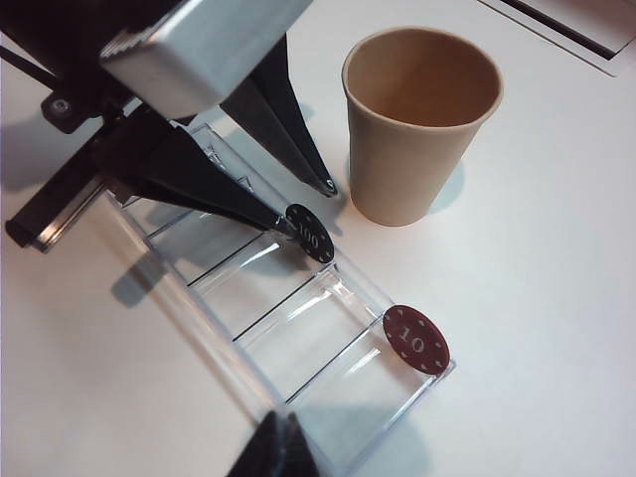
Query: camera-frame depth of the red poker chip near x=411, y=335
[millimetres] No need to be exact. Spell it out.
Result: Two hundred nineteen millimetres
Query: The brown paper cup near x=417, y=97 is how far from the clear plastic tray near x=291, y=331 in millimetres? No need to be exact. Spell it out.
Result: One hundred fifty-one millimetres
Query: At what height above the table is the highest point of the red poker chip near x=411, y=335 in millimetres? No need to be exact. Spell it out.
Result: Thirty-seven millimetres
